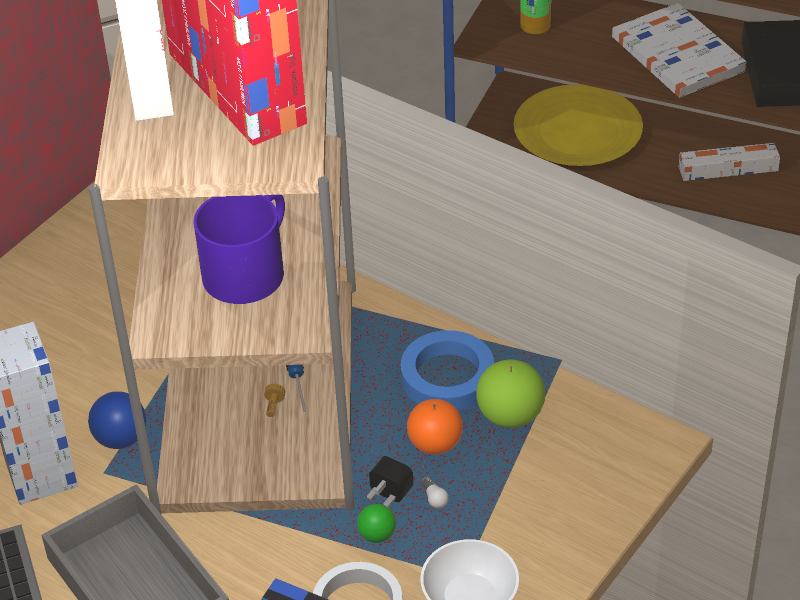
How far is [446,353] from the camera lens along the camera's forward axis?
2299 mm

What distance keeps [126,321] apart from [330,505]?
0.403m

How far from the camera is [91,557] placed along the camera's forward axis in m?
2.093

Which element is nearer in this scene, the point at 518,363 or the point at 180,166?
the point at 180,166

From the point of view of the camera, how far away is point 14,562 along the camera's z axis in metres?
2.074

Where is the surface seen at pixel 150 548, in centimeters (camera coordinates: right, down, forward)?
(-27.5, 27.4, 209.9)

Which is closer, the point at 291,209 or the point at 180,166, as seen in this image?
the point at 180,166

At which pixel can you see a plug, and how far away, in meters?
(390,480), 2.116 meters

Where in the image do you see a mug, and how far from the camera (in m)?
[241, 263], 1.976 m

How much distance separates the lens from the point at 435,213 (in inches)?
98.69

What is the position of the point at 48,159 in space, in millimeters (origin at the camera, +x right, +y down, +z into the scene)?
(-454, -181, 2455)

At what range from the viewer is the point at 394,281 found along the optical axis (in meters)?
2.652

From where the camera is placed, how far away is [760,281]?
87.54 inches

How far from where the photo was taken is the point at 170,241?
209.1cm

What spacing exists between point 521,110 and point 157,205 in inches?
74.92

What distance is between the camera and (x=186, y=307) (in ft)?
6.613

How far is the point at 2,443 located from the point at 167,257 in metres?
0.279

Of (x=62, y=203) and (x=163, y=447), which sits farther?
(x=62, y=203)

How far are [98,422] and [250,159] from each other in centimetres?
48.5
